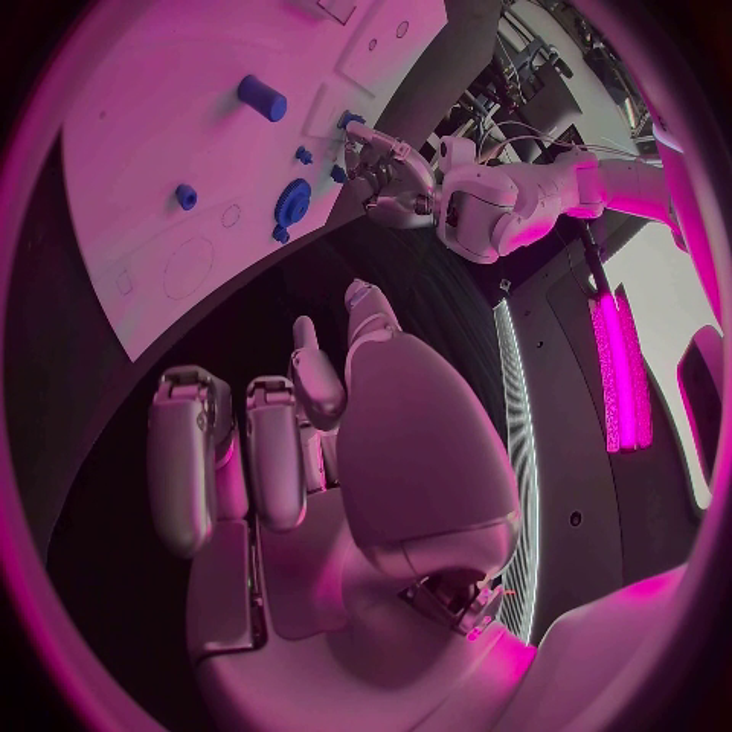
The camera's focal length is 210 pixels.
Query: What's the depth to point (502, 346), in m?
Result: The distance from the camera to point (502, 346) is 2.044 m.
Query: How far is point (313, 160) from me, looking through this camera, in m?
Result: Looking through the camera, point (313, 160) is about 0.220 m away.
Query: how far is point (313, 160) from point (223, 231) in real life
Give it in m.
Result: Measured point to point, point (223, 231) and point (313, 160) are 0.141 m apart.
Query: How far does point (453, 308) sit from point (285, 223), in m?
Result: As the crow flies, point (285, 223) to point (453, 308) is 1.459 m.
Query: which of point (531, 299) and point (186, 298) does the camera see from farther away
Result: Comparing point (531, 299) with point (186, 298), the object at greater depth is point (531, 299).
Query: Work out how far point (285, 223) is from the camera's viewpoint. Give it in m.
Result: The distance from the camera to point (285, 223) is 0.253 m.
Query: Tell me how far into the scene point (453, 308) sits, measured from the camera. Give it in m.
Result: The z-distance from the camera to point (453, 308) is 1.450 m.
